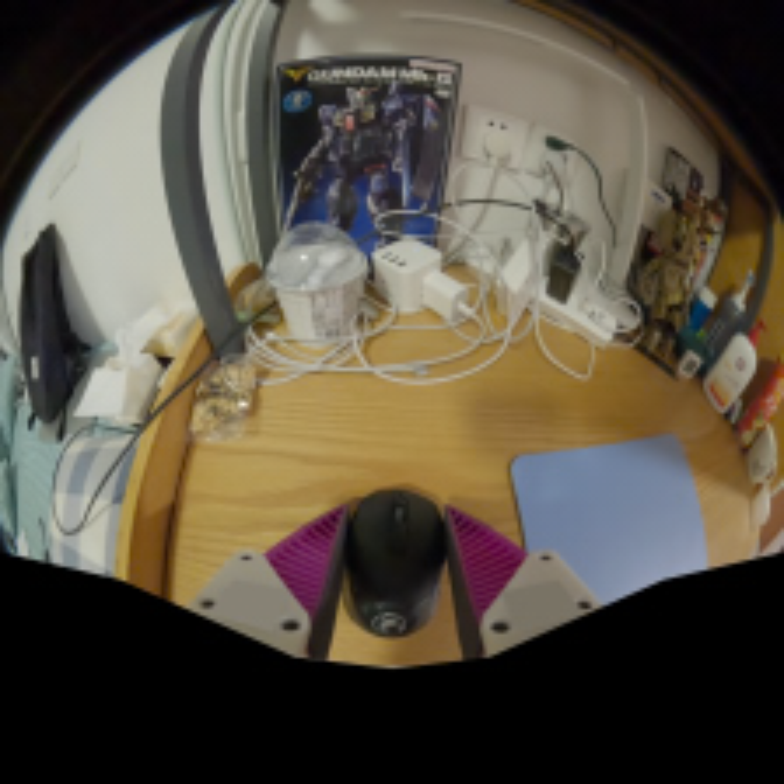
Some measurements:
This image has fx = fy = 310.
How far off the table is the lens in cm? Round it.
The camera is at 21 centimetres.
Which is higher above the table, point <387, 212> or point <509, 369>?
Point <387, 212> is higher.
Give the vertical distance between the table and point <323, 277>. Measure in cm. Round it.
Its height is 8 centimetres.
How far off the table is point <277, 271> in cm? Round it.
Its height is 8 centimetres.
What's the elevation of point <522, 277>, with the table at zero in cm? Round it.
Its height is 7 centimetres.
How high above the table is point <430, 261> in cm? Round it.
Its height is 6 centimetres.
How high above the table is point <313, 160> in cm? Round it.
Its height is 17 centimetres.
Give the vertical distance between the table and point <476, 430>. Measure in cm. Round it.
It's 0 centimetres up.
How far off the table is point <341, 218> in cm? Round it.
Its height is 9 centimetres.
